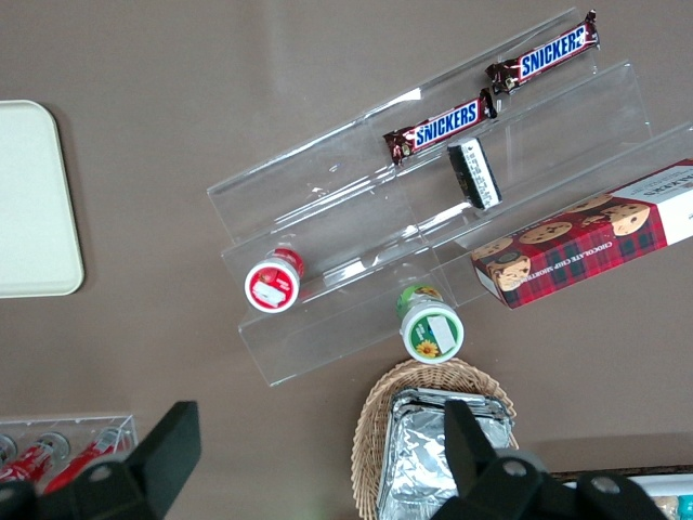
(1) How far is the point at 185,430 from where the picture was taken?
Solution: around 13 centimetres
(2) Is the point at 571,427 out past 30 centimetres from the camera?
Solution: yes
(3) How far away from the viewer does the point at 383,265 sit?
Solution: around 49 centimetres
(4) Distance of the point at 467,213 from the lens?
Solution: around 56 centimetres
(5) From the camera's point of view, is the point at 416,59 or the point at 157,339 farther away?
Solution: the point at 157,339
